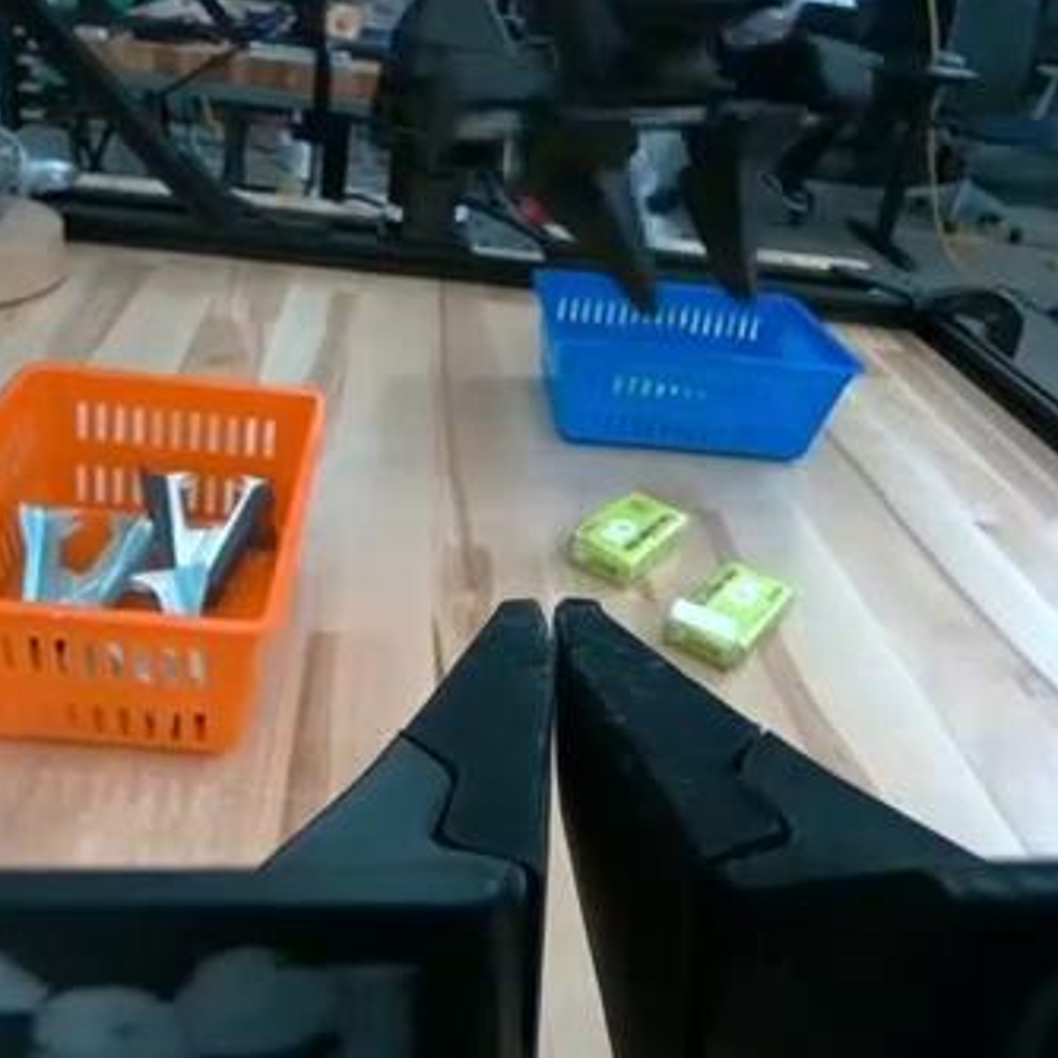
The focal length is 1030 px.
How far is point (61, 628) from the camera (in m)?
0.27
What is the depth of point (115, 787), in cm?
28.5
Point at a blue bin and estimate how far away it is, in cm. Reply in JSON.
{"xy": [720, 375], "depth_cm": 48.7}
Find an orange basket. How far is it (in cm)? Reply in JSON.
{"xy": [11, 666], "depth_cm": 27.9}
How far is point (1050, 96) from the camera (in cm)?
396.8
